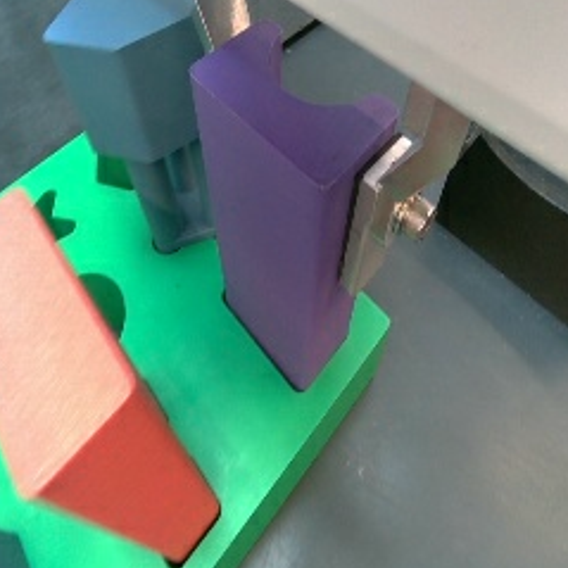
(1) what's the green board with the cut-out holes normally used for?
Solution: fitting matching shaped blocks into it
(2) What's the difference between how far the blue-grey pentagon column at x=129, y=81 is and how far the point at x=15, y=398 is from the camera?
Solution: 0.066 metres
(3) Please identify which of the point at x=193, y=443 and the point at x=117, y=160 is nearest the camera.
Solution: The point at x=193, y=443
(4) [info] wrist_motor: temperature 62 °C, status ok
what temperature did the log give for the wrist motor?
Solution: 62 °C
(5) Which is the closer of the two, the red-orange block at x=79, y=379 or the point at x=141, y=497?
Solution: The red-orange block at x=79, y=379
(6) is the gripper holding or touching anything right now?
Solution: yes, its metal fingers are on the purple block with the curved notch.
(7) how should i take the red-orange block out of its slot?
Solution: grip it firmly by its sides and pull it along its length so it doesn't jam in the slot.
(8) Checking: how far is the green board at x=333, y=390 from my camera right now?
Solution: 0.182 metres
